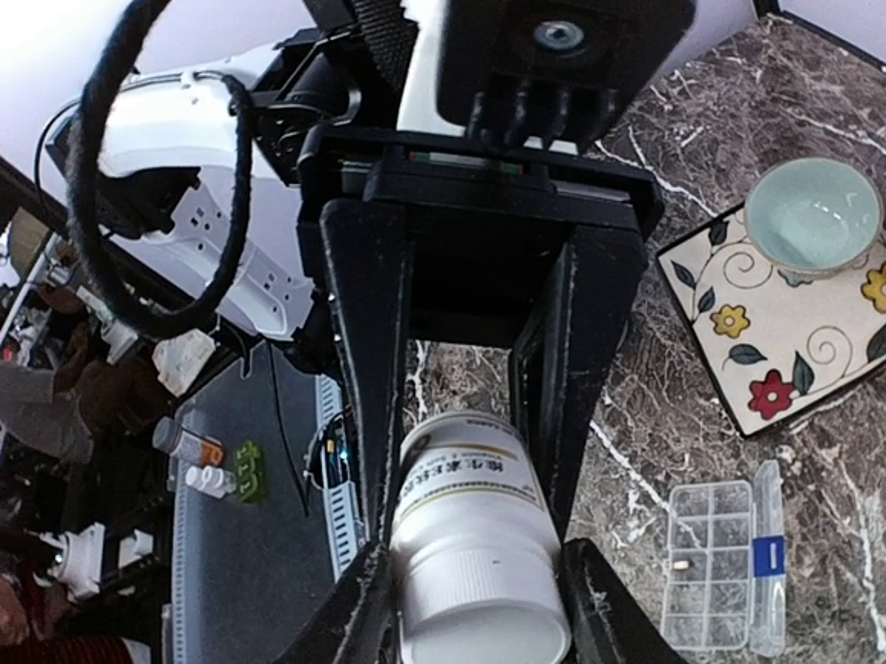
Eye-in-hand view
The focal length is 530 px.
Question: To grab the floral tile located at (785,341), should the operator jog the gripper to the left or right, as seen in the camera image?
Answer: right

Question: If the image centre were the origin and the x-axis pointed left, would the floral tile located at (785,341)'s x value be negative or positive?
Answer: negative

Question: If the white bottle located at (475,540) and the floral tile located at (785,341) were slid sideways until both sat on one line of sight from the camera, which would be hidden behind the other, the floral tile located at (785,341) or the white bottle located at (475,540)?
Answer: the floral tile

